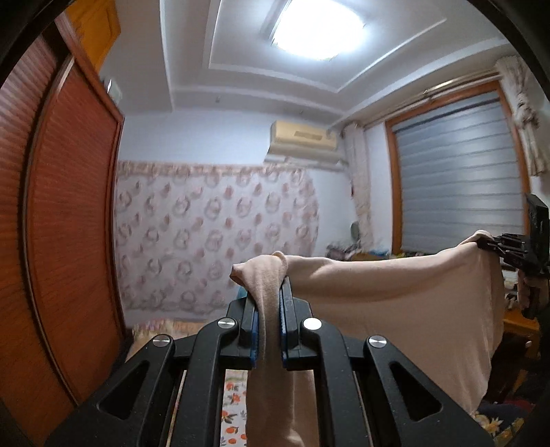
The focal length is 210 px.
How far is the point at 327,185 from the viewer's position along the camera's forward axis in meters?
2.409

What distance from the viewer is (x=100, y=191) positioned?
2.470 feet

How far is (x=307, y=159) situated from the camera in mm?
2336

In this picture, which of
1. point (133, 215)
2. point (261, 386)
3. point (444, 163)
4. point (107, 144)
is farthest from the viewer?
point (133, 215)

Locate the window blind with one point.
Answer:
(461,179)

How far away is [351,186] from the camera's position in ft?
7.898

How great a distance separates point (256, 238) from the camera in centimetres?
216.7

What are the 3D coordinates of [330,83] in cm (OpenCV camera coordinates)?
(62.4, -151.7, 174.4)

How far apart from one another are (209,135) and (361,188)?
1.764 meters

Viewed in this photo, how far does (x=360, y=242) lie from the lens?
7.373ft

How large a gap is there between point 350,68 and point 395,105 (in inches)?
24.48

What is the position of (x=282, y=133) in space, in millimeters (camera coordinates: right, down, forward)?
(131, -1035, 2109)

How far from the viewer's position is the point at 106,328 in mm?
760

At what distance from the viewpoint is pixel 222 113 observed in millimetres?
2043

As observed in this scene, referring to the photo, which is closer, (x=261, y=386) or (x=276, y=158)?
(x=261, y=386)

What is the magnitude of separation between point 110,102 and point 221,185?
1435mm

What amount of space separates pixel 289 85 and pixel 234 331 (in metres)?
2.298

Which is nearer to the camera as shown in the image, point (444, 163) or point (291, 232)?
point (444, 163)
